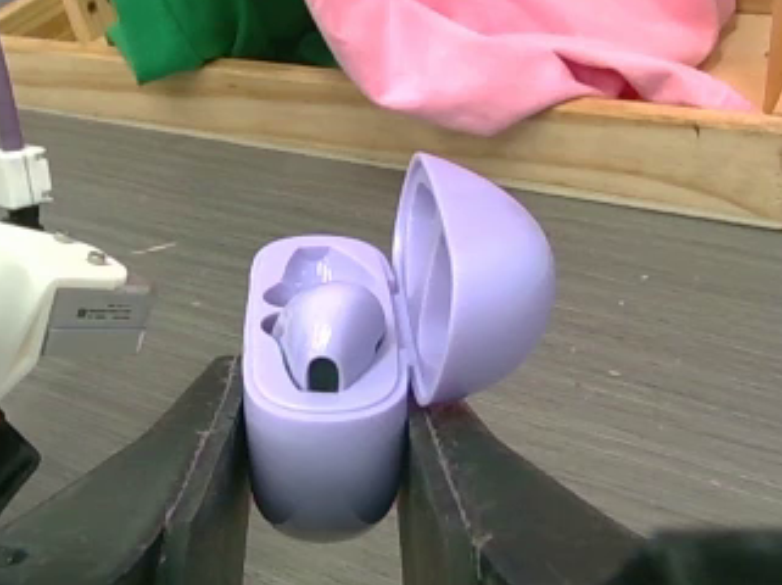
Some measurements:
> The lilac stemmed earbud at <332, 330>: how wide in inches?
0.5 in
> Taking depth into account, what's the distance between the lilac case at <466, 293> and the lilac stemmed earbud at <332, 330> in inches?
0.7 in
